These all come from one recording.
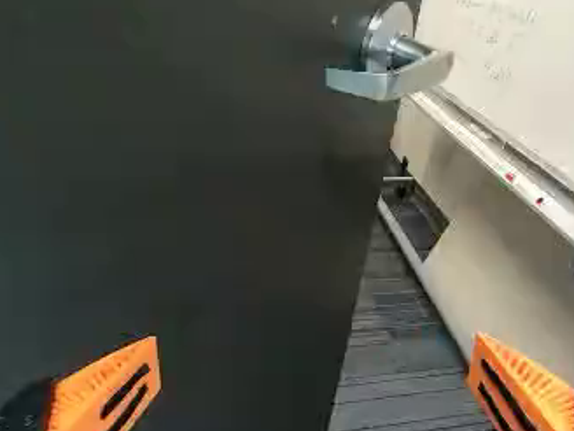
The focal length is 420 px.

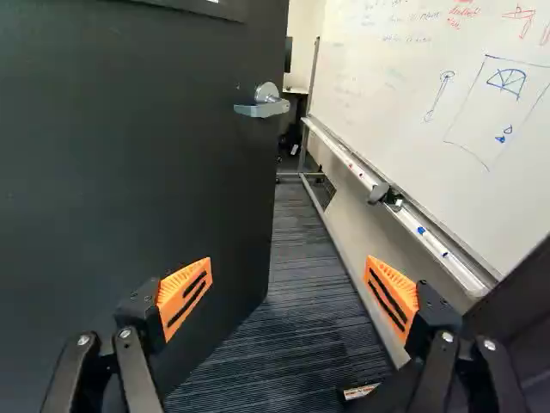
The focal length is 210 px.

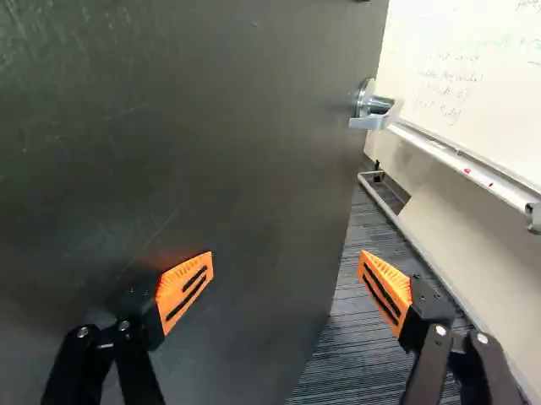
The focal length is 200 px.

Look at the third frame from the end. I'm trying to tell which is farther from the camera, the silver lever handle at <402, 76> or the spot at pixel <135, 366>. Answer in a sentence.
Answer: The more distant is the silver lever handle at <402, 76>.
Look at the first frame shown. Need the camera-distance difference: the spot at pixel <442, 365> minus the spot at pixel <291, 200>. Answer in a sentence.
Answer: I'd say 88.0 centimetres.
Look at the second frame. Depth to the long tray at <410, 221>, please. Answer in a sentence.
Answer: It's roughly 72.5 centimetres from the lens.
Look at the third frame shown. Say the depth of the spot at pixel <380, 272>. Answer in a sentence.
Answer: It's roughly 14.3 centimetres from the lens.
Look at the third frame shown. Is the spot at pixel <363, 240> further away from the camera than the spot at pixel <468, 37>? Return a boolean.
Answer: true
